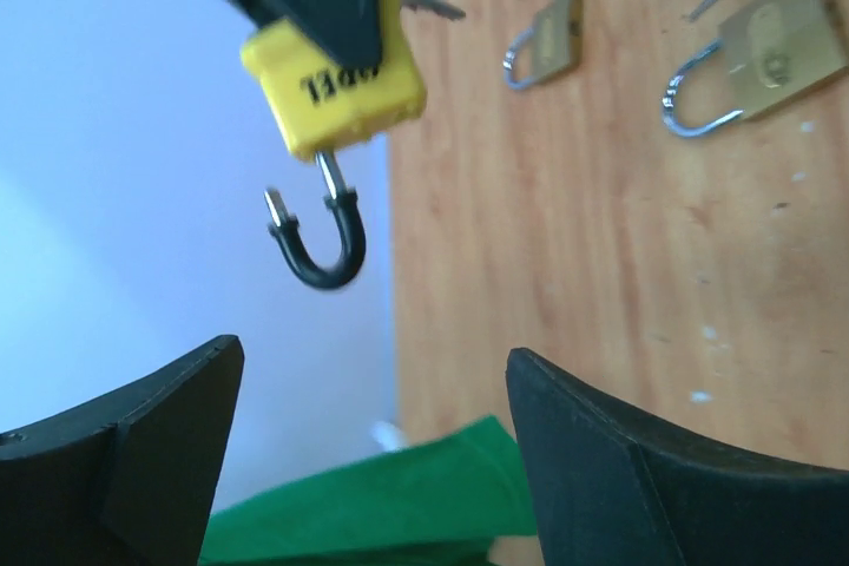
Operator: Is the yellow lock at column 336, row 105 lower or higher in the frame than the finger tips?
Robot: higher
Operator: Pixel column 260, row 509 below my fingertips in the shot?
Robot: yes
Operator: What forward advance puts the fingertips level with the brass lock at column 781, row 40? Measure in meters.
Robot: 0.212
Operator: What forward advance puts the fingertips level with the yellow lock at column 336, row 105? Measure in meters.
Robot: 0.049
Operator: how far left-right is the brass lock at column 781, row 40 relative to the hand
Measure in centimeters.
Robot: right by 22.5
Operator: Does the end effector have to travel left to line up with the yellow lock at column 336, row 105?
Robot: yes
